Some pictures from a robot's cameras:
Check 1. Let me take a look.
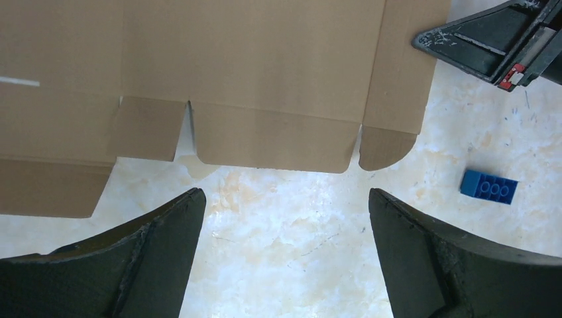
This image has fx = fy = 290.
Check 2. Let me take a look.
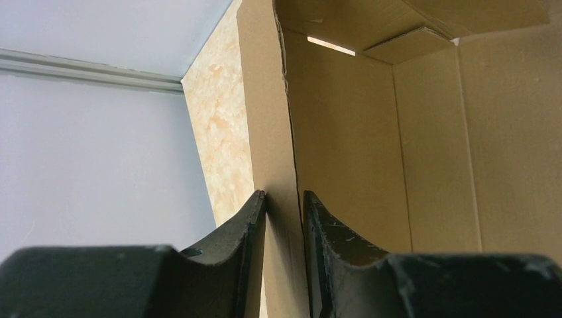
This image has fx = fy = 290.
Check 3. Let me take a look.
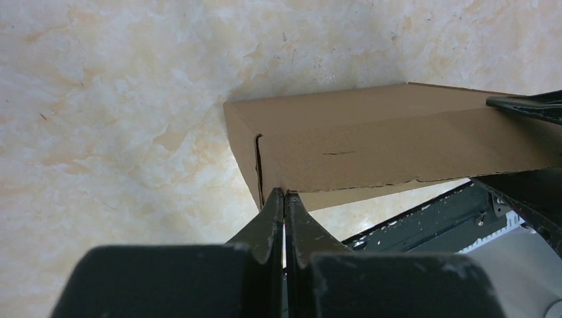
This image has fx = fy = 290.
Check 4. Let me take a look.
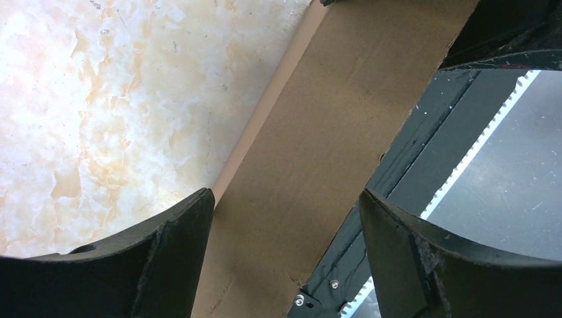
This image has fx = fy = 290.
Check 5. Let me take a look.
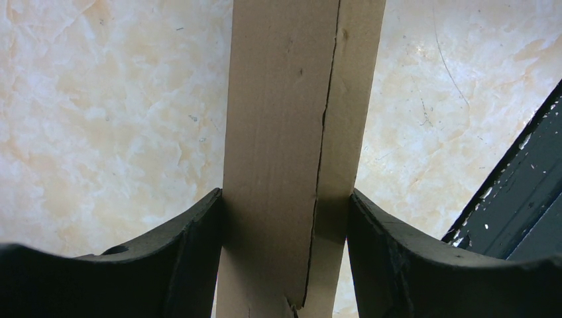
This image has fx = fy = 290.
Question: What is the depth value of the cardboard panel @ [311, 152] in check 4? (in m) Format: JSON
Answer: {"estimate_m": 0.136}

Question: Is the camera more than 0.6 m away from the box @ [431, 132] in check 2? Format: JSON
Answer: {"estimate": false}

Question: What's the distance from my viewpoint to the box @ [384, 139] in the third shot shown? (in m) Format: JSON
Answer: {"estimate_m": 0.187}

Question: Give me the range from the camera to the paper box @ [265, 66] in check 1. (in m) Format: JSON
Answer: {"estimate_m": 0.280}

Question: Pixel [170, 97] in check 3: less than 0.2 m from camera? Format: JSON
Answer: {"estimate": false}

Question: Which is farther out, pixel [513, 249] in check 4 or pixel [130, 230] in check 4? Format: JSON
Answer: {"estimate": "pixel [513, 249] in check 4"}

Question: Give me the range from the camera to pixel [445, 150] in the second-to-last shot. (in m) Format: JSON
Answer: {"estimate_m": 0.357}

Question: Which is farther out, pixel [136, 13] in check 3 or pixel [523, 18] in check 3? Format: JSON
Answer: {"estimate": "pixel [523, 18] in check 3"}

